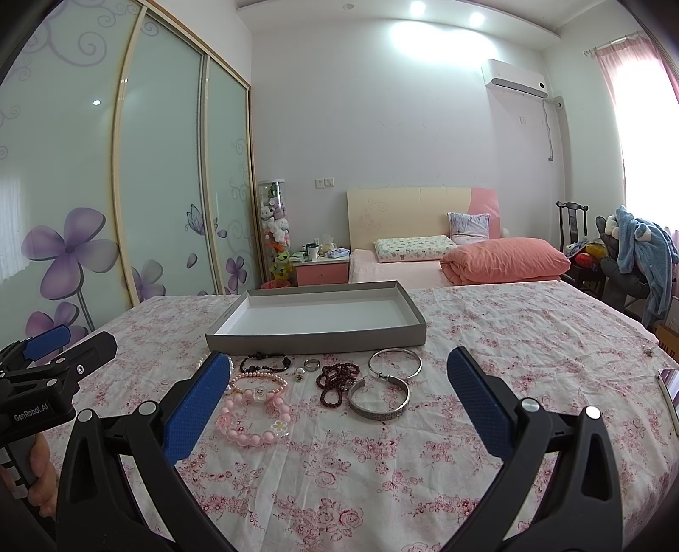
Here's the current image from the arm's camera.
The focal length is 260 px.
* **nearest to cam (the nightstand at (322,267)|the wide silver cuff at (379,399)):** The wide silver cuff.
* **distance from the nightstand at (322,267) to the empty grey tray at (316,339):** 1.82 meters.
* **the spot at (208,217) depth (from camera):** 1.57 meters.
* **farthest of the tablecloth at (509,339) and the spot at (528,150):** The spot at (528,150).
* **depth at the empty grey tray at (316,339):** 0.35 meters.
